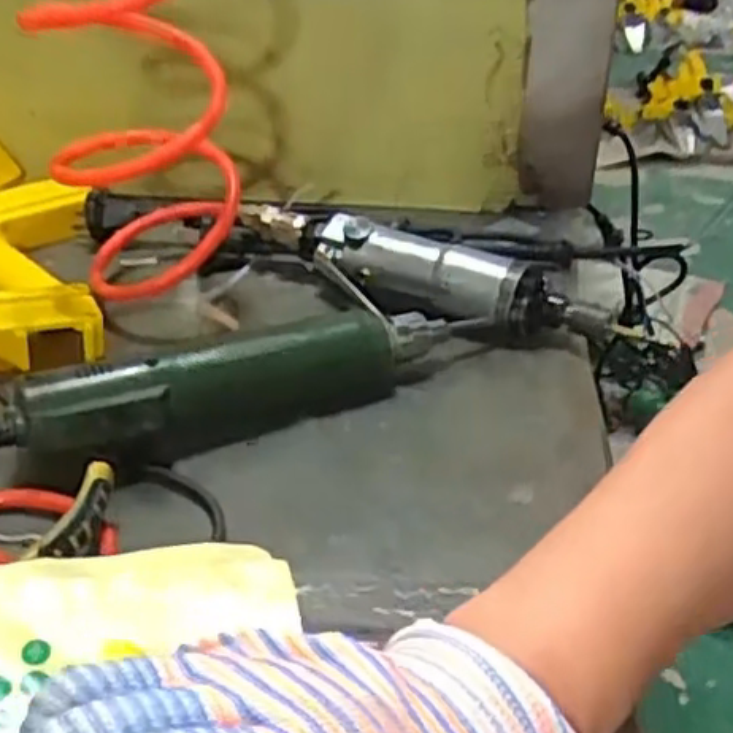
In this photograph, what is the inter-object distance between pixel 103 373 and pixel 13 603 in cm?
12.7

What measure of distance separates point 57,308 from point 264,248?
14.5 cm

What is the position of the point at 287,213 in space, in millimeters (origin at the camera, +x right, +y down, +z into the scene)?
(-48, -95, 610)

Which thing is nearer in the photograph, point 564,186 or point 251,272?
point 251,272

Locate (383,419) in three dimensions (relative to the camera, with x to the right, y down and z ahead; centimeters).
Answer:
(0.9, 2.7, 49.5)

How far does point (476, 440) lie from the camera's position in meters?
0.486

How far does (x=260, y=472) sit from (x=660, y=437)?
0.673 feet

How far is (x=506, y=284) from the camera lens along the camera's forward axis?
0.550 m

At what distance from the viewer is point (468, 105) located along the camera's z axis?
69.0cm

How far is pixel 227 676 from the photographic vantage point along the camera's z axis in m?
0.198

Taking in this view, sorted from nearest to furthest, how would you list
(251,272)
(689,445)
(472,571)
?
(689,445), (472,571), (251,272)

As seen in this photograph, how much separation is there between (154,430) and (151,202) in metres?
0.267

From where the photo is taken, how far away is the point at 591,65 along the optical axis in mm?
647

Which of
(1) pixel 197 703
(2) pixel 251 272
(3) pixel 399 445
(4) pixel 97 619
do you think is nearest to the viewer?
(1) pixel 197 703

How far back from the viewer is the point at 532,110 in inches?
26.03

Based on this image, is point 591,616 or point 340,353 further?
point 340,353

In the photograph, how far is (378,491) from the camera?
44.9 cm

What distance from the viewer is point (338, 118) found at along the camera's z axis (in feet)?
2.252

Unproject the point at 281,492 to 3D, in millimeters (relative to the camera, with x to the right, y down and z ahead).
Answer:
(-39, 58, 446)

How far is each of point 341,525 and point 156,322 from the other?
0.700 feet

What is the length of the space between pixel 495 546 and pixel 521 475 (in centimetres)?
5.2

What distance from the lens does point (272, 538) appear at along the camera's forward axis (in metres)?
0.416

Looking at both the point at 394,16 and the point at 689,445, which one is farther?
the point at 394,16
